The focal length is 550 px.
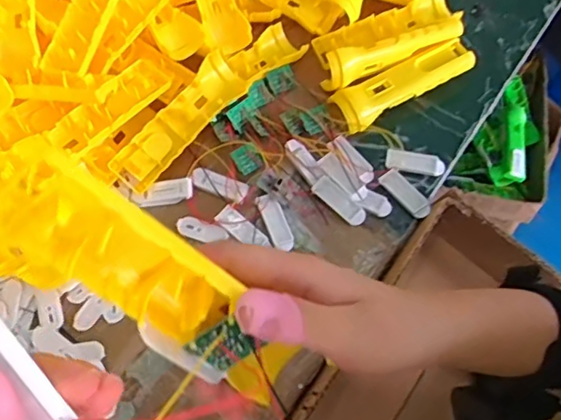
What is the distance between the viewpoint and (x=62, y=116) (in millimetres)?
515

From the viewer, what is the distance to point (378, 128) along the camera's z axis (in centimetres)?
58.4

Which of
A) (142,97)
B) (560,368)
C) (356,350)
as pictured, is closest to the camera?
(356,350)

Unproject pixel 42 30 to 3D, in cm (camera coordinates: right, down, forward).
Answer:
(-22.5, -17.0, 52.1)

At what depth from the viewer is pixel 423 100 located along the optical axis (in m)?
0.617

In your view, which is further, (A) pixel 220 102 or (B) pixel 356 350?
(A) pixel 220 102

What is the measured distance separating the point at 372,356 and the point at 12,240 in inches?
6.10

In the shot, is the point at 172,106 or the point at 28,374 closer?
the point at 28,374

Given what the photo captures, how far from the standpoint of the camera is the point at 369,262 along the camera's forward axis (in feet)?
1.705

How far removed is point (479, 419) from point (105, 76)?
42.6 cm

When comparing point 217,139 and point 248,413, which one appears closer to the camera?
point 248,413

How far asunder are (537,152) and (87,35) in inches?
36.64

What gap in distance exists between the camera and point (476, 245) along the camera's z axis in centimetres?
57.4

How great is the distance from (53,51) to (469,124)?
43.0 cm

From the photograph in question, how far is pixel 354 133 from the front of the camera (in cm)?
58.7

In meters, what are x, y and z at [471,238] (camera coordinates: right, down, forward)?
(0.196, 0.029, 0.570)

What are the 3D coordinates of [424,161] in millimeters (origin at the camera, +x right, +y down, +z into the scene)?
(148, -50, 574)

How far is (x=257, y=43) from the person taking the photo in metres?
0.636

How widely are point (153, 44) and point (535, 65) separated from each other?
1.004 m

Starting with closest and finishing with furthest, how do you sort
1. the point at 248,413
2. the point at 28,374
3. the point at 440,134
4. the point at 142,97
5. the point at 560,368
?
1. the point at 28,374
2. the point at 560,368
3. the point at 248,413
4. the point at 142,97
5. the point at 440,134

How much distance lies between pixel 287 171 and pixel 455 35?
0.249 meters

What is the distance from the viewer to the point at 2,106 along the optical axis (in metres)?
0.498

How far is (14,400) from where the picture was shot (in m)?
0.162
